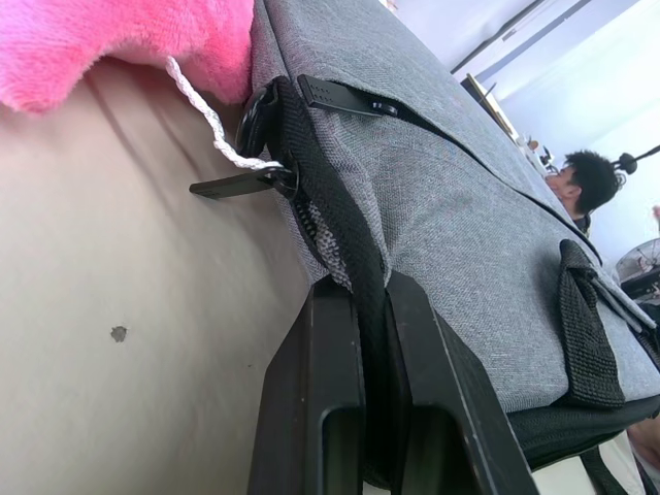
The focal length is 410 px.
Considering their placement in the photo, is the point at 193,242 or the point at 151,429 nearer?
the point at 151,429

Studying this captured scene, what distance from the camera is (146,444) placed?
7.8 cm

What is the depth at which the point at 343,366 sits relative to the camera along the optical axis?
6.1cm

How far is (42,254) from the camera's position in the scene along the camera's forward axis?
0.275 feet

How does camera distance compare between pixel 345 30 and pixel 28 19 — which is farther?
pixel 345 30

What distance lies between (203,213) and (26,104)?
0.048 meters

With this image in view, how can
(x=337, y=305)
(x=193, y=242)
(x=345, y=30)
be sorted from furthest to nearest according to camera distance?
1. (x=345, y=30)
2. (x=193, y=242)
3. (x=337, y=305)

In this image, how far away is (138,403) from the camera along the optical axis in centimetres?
8.1

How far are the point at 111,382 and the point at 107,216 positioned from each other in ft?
0.133

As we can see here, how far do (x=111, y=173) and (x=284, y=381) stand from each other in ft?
0.253

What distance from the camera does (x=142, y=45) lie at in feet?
0.333

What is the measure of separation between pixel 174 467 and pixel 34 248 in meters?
0.053

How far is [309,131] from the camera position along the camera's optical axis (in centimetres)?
9.7

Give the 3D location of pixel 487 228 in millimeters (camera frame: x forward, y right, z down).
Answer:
(137, 52, -6)

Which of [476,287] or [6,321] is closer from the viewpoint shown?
[6,321]

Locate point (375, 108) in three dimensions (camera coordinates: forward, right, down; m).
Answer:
(0.124, 0.013, -0.042)

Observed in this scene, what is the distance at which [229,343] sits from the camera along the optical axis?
10.1 centimetres

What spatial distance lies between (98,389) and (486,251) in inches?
4.29

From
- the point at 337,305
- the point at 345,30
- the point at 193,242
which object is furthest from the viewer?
the point at 345,30

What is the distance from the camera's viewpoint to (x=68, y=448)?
2.79 inches

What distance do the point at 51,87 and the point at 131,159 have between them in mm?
29

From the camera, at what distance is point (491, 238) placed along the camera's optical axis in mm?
135

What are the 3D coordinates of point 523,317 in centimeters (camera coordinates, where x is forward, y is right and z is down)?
(12.4, 5.9, 2.2)
